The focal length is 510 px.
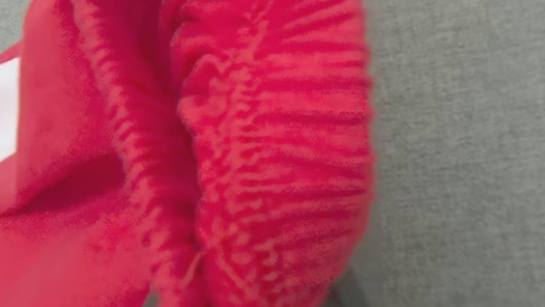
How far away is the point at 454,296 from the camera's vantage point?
0.343 ft

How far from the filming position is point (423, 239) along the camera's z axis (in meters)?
0.111

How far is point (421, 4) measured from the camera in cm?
13.0

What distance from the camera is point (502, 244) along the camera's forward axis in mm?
103

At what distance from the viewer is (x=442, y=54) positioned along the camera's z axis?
0.400ft

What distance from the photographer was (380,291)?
0.112 metres

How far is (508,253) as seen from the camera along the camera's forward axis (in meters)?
0.102

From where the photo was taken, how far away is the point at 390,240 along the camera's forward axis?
4.50 inches

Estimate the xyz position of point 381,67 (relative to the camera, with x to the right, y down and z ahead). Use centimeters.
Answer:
(2.8, -2.2, 13.1)

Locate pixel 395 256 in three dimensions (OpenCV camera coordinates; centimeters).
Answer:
(2.6, 2.2, 11.3)

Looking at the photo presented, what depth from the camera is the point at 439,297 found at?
0.347 feet
